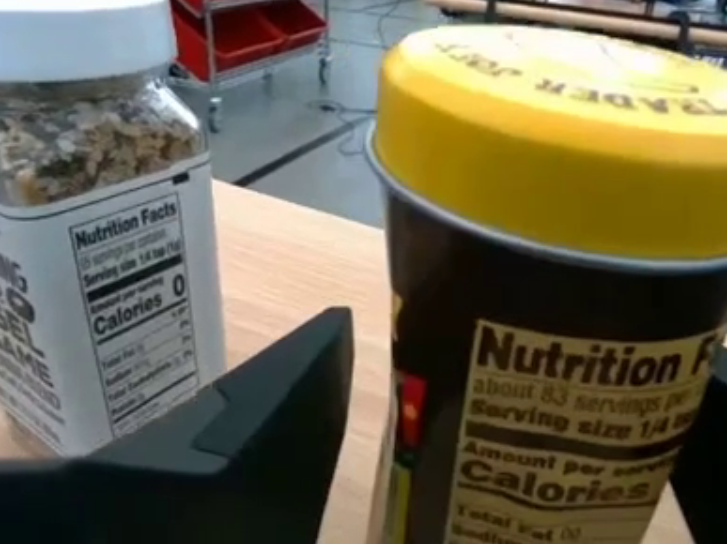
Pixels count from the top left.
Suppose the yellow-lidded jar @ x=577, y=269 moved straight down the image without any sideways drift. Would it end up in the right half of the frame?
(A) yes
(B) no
(A)
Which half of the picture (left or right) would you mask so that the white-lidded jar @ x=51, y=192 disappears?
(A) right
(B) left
(B)
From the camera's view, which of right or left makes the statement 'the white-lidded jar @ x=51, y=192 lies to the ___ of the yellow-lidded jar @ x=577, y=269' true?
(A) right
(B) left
(B)
